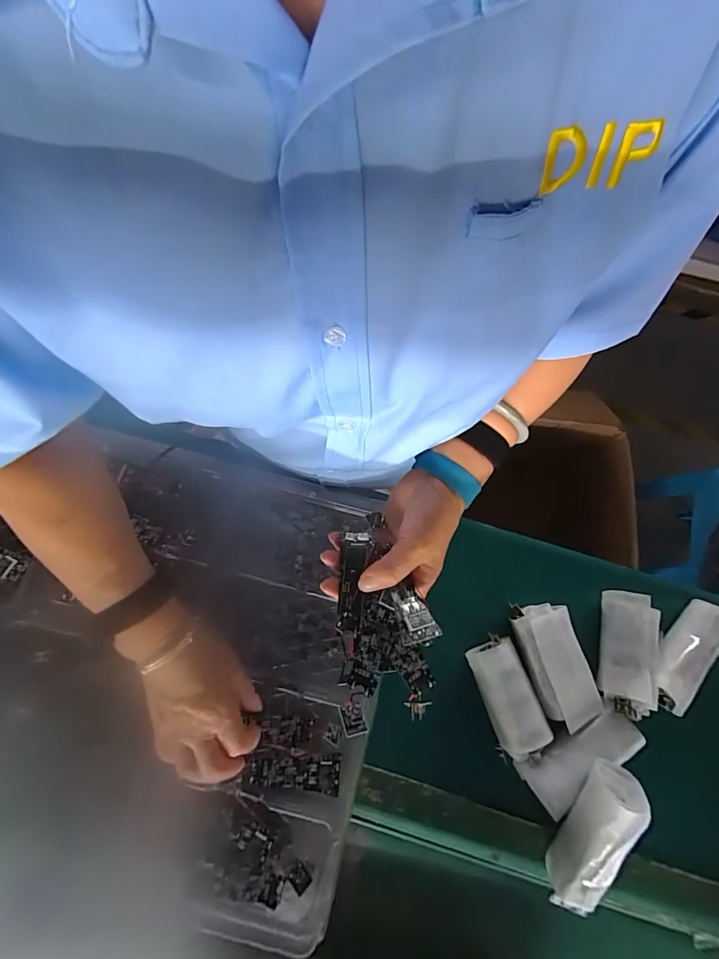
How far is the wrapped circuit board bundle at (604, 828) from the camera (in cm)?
41.2
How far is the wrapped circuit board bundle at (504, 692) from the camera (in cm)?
46.1
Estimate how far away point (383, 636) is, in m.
0.31
